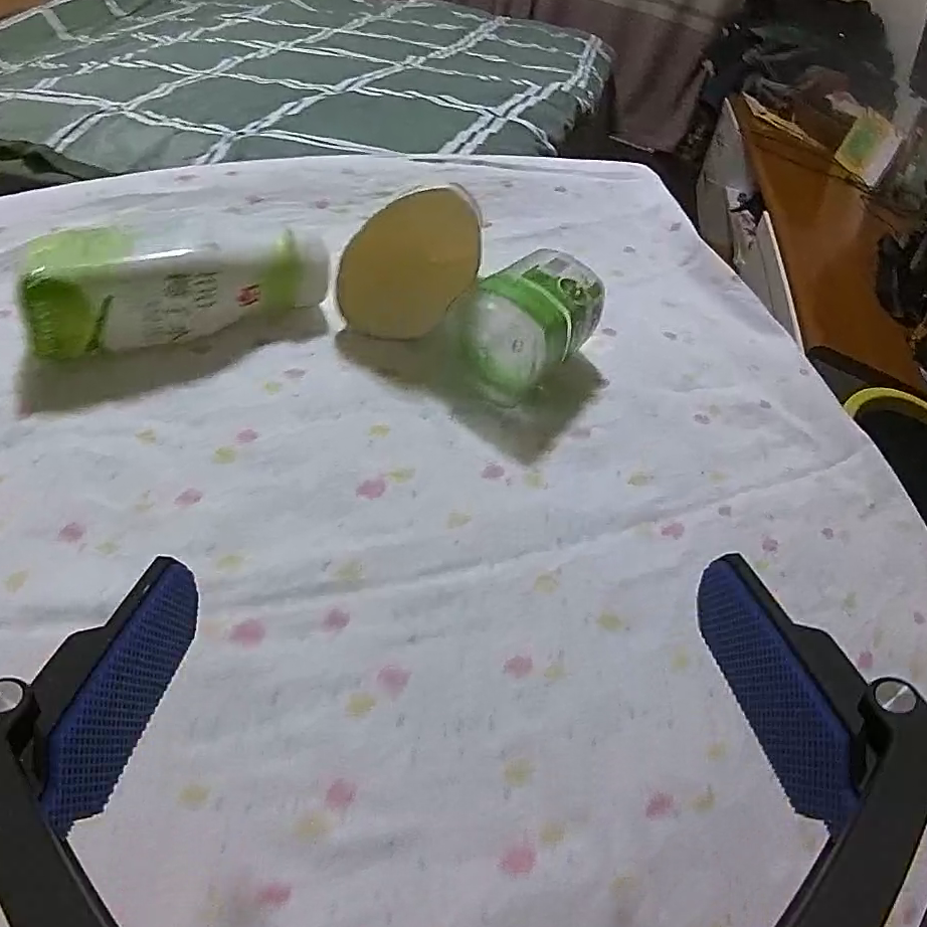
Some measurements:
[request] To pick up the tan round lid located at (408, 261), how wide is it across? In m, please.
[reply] Somewhere near 0.05 m.
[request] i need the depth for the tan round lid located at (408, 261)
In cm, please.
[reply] 27 cm, roughly.
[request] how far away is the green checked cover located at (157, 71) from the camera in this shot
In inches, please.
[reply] Maybe 45 in.
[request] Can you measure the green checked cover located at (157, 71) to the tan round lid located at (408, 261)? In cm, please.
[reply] Around 126 cm, point to point.
